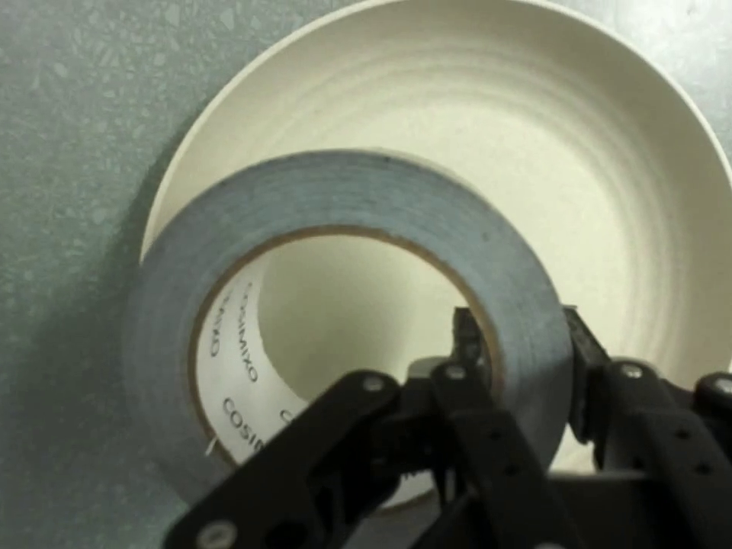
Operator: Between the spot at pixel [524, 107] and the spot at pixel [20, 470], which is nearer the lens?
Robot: It's the spot at pixel [524, 107].
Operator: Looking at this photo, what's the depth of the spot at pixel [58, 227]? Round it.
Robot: It's roughly 25 cm from the lens.
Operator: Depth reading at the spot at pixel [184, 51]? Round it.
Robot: Somewhere near 24 cm.
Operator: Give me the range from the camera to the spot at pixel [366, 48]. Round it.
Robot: 22 cm.
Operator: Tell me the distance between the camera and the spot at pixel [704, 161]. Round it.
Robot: About 22 cm from the camera.
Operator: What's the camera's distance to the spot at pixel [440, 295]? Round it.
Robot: 26 cm.
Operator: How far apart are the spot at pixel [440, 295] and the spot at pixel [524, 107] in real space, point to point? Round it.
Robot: Somewhere around 9 cm.
